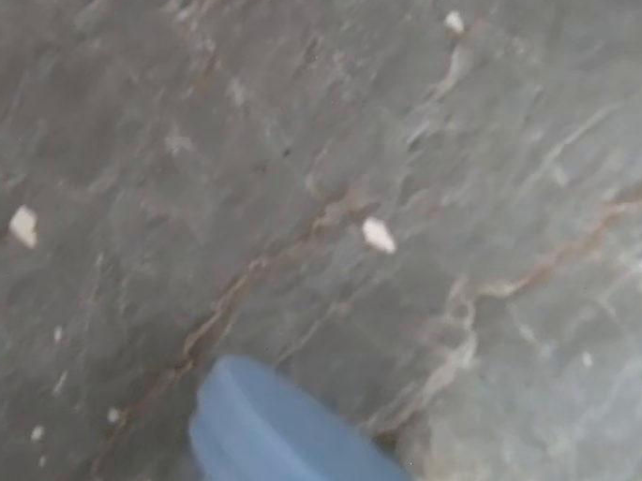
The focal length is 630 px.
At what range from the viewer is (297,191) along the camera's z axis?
10.7cm

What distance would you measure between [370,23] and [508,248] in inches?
1.62

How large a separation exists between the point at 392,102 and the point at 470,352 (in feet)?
0.135

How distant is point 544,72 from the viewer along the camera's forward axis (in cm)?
11.1

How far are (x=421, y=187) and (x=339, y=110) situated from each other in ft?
0.059

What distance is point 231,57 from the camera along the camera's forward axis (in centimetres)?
10.4

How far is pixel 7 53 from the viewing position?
0.324ft

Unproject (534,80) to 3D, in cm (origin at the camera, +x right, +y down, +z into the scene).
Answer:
(3.3, -2.3, 11.1)

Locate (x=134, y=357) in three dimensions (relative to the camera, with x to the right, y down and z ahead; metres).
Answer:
(-0.033, 0.019, 0.104)

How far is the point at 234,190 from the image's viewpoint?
105mm

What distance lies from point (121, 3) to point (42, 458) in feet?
0.243

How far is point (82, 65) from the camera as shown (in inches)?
3.96

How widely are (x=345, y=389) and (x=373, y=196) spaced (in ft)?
0.102

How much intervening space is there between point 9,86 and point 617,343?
10.9cm

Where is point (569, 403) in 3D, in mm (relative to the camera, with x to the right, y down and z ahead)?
(41, 26, 115)

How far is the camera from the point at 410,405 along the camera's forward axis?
0.365 feet

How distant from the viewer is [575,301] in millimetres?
114

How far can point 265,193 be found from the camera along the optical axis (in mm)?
106
